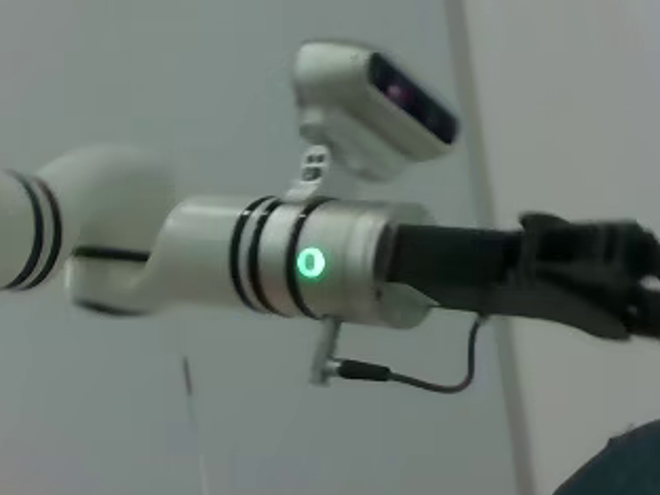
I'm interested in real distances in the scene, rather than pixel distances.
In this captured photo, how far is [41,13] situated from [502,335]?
0.623 metres

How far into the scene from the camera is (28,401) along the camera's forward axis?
140.8cm

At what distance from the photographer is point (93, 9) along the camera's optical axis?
4.587 feet

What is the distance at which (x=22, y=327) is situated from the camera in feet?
4.606

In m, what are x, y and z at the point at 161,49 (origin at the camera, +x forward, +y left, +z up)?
(1.400, 0.185, 0.217)

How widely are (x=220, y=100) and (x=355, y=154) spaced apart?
0.755m

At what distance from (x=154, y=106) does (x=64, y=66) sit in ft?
0.354

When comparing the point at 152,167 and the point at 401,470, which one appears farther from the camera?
the point at 401,470

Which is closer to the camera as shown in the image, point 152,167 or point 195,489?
point 152,167

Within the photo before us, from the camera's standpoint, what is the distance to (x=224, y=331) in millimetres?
1415

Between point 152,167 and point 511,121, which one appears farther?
point 511,121

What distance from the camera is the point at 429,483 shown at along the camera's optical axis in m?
1.428

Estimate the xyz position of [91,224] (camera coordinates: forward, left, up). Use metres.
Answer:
(0.648, 0.122, 0.012)

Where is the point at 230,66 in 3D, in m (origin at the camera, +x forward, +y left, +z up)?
(1.403, 0.109, 0.199)

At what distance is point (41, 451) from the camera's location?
141.1 centimetres

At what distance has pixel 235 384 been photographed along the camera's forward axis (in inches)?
55.82

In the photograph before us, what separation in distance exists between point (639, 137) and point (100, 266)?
55.6 cm

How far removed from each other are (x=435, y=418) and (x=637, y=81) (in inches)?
20.29

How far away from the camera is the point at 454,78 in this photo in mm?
1417

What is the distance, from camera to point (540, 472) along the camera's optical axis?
1.408 meters

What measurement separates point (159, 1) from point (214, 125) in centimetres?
14.7
